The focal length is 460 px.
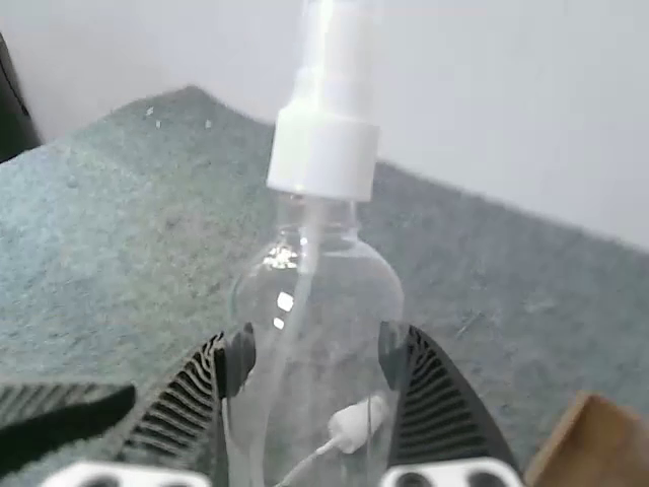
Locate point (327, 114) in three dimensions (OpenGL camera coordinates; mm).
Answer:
(-2, 28, -99)

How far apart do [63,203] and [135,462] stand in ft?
1.578

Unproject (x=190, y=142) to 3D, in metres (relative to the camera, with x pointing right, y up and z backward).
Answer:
(-0.183, 0.130, -0.583)

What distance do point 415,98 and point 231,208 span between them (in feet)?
0.739

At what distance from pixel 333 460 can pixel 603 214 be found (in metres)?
0.418

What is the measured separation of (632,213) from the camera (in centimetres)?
41.6

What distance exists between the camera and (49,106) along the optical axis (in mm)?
986

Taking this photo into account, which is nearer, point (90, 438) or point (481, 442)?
point (481, 442)

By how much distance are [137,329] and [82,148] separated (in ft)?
1.071

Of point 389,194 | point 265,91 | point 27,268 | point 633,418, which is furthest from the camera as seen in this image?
point 265,91

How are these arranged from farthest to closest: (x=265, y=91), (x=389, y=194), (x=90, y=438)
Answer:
(x=265, y=91) > (x=389, y=194) > (x=90, y=438)

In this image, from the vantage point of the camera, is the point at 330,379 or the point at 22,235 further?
the point at 22,235

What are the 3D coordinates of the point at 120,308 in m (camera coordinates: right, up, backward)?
(-0.172, -0.052, -0.368)

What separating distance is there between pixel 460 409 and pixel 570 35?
37.6cm

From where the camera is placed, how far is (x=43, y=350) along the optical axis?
0.337 m

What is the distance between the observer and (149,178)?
519 millimetres

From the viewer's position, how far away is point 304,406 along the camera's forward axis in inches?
4.17

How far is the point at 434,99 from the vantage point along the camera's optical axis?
47.3cm

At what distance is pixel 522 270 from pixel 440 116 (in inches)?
7.19

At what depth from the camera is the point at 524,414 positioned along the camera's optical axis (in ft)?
0.977

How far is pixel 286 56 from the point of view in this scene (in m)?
0.568

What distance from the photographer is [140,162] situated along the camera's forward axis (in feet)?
1.789

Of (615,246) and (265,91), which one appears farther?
(265,91)
